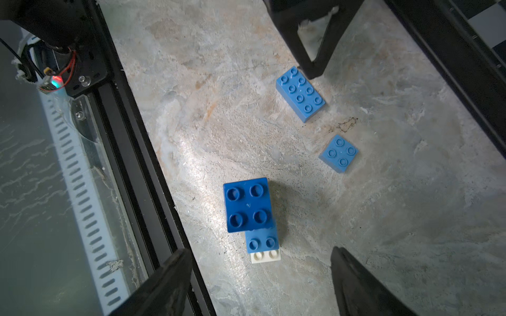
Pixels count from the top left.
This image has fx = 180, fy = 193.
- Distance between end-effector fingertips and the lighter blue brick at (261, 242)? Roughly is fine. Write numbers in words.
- nine centimetres
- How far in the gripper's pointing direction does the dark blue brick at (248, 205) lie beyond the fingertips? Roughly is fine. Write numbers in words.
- four centimetres
